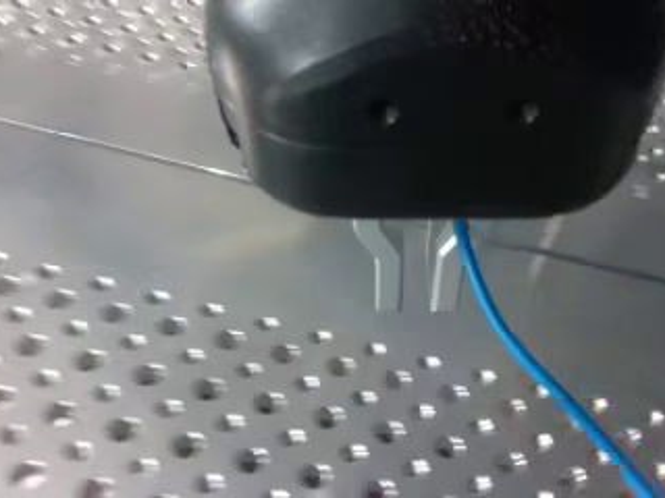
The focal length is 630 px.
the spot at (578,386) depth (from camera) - 22.1 cm
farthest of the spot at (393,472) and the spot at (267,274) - the spot at (267,274)
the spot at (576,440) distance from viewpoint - 20.6 cm
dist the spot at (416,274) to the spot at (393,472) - 8.2 cm
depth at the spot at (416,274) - 24.8 cm
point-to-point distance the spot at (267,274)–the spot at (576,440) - 12.5 cm
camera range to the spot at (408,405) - 21.0 cm
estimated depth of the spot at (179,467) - 19.1 cm
